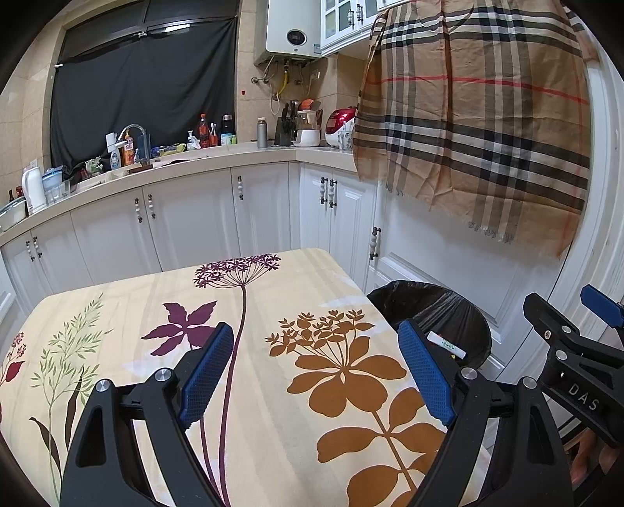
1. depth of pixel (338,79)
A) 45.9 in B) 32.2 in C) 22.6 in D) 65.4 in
A) 45.9 in
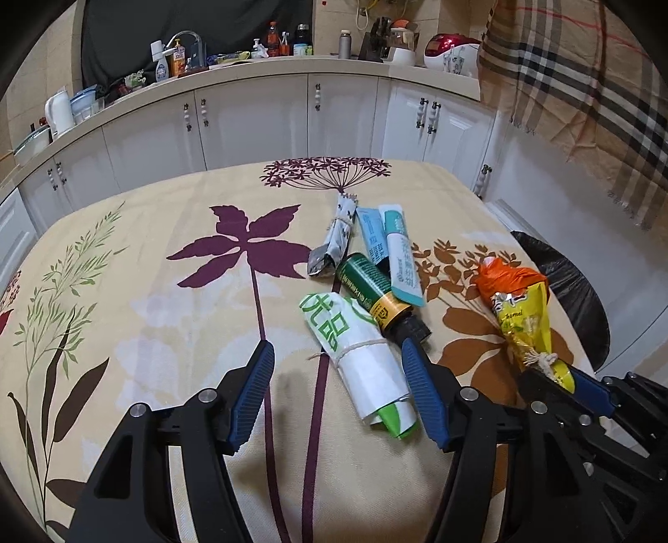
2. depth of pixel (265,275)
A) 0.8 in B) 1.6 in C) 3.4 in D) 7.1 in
D) 7.1 in
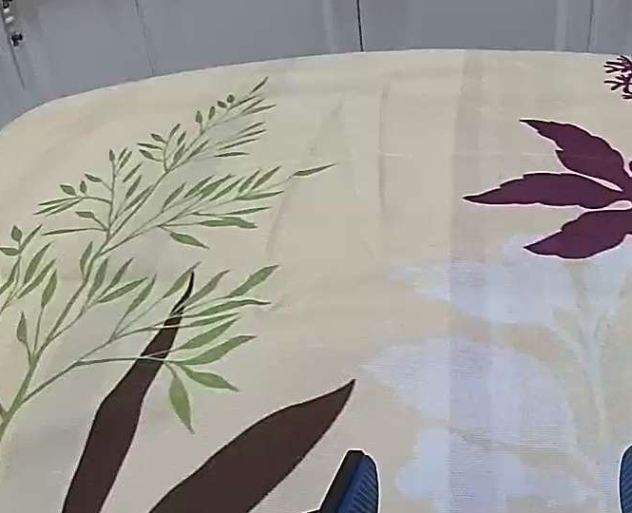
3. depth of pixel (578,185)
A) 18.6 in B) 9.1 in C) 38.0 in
B) 9.1 in
